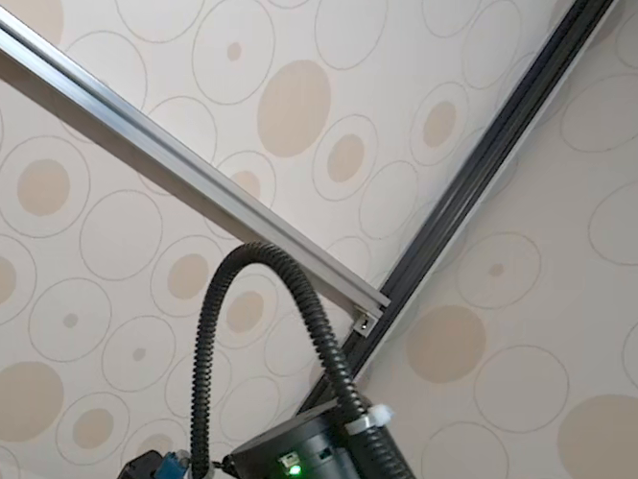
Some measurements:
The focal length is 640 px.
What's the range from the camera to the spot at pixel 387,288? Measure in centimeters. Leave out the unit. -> 101.3
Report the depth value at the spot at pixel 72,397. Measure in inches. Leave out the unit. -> 29.1
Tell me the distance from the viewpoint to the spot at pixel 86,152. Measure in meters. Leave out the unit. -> 0.652
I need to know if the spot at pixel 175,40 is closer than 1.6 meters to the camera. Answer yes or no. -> yes
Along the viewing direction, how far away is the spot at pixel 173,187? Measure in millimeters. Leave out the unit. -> 734
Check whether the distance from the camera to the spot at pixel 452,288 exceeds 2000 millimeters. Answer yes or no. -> no
